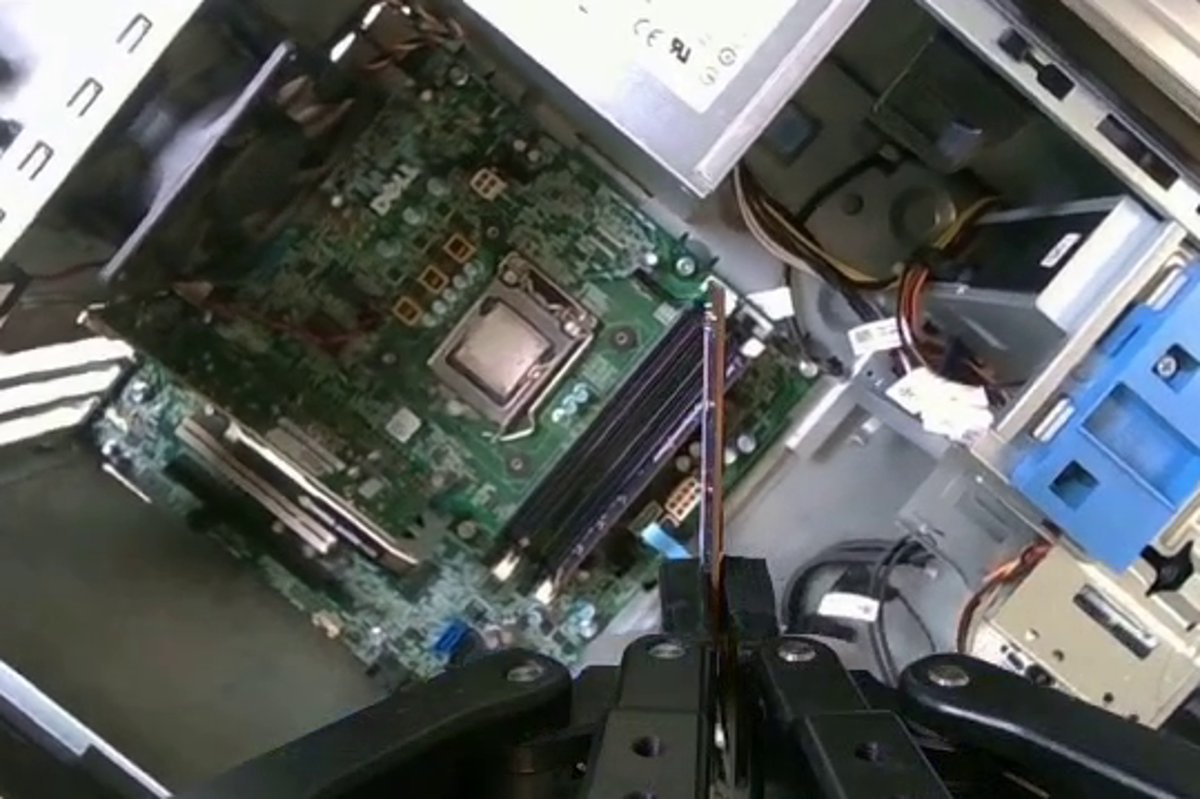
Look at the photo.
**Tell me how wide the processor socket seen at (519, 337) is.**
6.6 cm

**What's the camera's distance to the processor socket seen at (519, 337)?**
39.2 cm

